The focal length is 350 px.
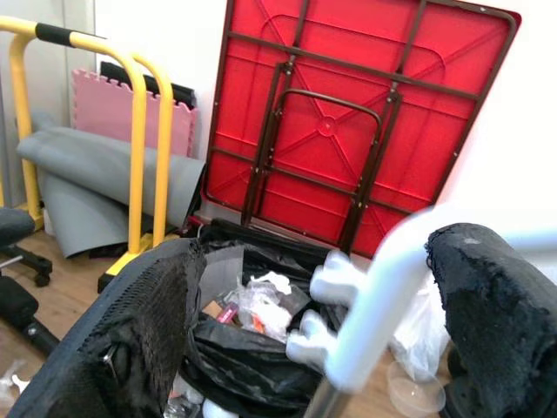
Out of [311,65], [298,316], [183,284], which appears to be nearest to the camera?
[183,284]

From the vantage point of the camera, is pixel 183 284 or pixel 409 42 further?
pixel 409 42

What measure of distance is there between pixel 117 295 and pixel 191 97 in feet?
4.677

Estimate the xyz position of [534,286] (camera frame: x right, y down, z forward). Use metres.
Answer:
(0.047, 0.015, 0.065)

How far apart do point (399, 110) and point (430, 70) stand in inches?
5.57

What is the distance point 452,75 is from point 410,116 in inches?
6.39

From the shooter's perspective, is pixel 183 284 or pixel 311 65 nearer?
pixel 183 284

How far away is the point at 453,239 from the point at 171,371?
0.074 meters

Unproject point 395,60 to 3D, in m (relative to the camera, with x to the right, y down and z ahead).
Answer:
(0.362, -0.439, 1.086)

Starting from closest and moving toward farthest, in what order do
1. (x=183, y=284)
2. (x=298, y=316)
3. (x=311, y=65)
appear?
(x=183, y=284)
(x=298, y=316)
(x=311, y=65)

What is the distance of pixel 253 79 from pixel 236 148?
10.28 inches

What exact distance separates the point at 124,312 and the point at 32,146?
138.1 centimetres

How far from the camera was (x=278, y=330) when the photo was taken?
3.031ft

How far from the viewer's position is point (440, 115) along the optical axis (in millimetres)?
1102

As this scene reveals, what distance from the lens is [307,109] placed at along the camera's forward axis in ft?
4.006

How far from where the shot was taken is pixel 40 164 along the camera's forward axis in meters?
1.196

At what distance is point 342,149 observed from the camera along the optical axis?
1230 mm

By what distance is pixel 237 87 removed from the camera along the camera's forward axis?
4.185 feet

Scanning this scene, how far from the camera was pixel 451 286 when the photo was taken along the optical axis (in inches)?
3.37

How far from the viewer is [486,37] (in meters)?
0.994

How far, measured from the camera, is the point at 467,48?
101.7cm

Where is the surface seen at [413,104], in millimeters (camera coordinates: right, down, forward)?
(429, -314, 1115)
